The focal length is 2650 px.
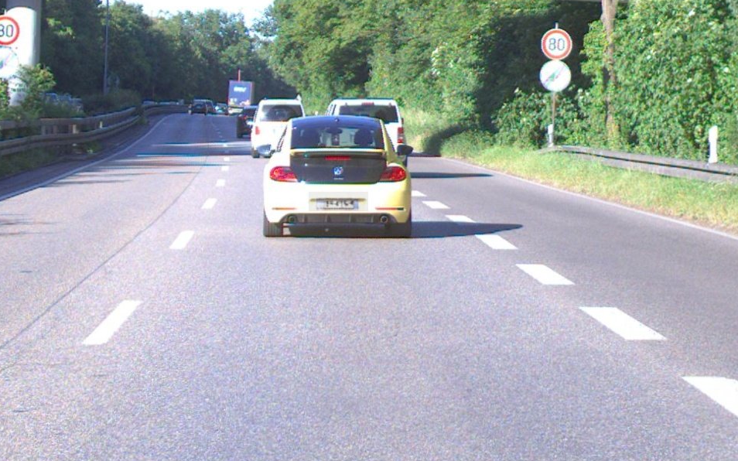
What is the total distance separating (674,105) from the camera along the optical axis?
5620 centimetres

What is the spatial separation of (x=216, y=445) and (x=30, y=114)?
51217 mm

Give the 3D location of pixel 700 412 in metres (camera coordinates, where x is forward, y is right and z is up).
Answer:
(14.05, 1.75, -0.96)

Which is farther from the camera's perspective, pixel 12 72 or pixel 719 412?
pixel 12 72

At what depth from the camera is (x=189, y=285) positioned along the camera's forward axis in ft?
78.9

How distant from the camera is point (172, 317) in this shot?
2015 cm

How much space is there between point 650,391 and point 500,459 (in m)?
3.22

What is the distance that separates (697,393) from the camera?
1493 cm

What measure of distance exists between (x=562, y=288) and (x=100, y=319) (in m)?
5.57

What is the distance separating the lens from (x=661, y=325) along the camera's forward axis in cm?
1999

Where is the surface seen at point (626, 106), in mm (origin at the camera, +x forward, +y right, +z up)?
(72477, 7068, 3386)

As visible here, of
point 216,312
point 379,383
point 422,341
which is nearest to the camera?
point 379,383

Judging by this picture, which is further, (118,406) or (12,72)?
(12,72)

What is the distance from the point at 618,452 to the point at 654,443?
17.2 inches

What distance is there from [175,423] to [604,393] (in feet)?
9.06

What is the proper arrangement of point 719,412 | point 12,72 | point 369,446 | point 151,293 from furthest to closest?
point 12,72 > point 151,293 > point 719,412 > point 369,446

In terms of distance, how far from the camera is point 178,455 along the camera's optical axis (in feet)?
39.8

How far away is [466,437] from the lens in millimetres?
12889

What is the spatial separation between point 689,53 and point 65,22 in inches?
1050

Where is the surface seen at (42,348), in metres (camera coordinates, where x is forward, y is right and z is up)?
(17.52, -2.15, -0.77)

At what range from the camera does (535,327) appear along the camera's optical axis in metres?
19.6

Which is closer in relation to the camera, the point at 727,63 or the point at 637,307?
the point at 637,307

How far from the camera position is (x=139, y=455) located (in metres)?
12.1
